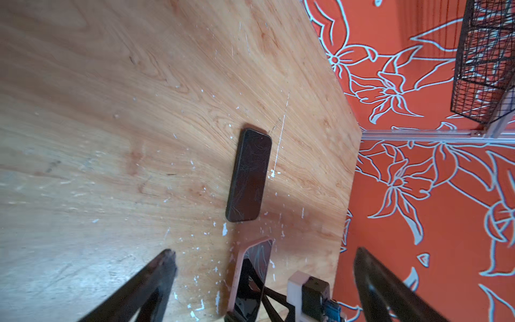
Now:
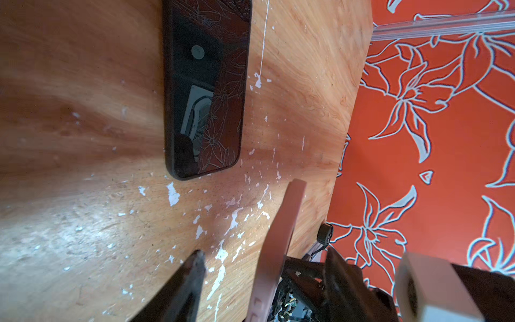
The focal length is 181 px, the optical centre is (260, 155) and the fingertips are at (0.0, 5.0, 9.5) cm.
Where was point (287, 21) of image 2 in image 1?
[290, 142]
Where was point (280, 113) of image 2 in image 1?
[285, 191]
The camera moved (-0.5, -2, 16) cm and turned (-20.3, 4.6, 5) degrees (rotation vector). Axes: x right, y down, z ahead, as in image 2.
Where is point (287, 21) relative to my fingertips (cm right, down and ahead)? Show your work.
Same point in image 1: (290, 142)
Lens distortion: small, but non-square pixels can throw off triangulation
Depth by eye ~ 22.0 cm
Right of the camera ~ 3.2 cm
Down from the camera ~ -15.4 cm
Offset = (right, down, depth) - fingertips = (3.2, -15.4, 22.0) - (0.0, 5.0, 9.5) = (3.2, -20.4, 12.5) cm
Between the fingers? no
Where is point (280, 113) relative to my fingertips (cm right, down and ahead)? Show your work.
Same point in image 1: (285, 191)
Lens distortion: small, but non-square pixels can throw off triangulation
Depth by eye ~ 25.5 cm
Right of the camera ~ 2.8 cm
Down from the camera ~ -5.6 cm
Offset = (right, down, depth) - fingertips = (2.8, -5.6, 25.5) - (0.0, 5.0, 9.5) = (2.8, -10.6, 16.0) cm
Between the fingers? no
